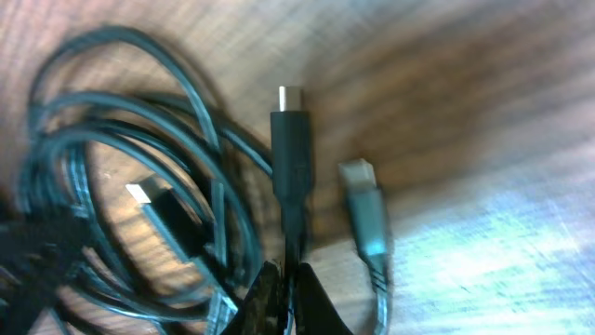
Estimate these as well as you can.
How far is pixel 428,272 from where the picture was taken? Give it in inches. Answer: About 3.7 in from the camera.
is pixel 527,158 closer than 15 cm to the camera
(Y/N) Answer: Y
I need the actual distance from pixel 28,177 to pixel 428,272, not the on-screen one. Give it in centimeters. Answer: Roughly 15.5 cm.
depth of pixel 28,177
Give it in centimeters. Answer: Depth: 12.1 cm.
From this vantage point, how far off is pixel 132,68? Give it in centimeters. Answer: Its depth is about 10.3 cm.
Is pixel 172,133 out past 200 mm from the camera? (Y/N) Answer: N
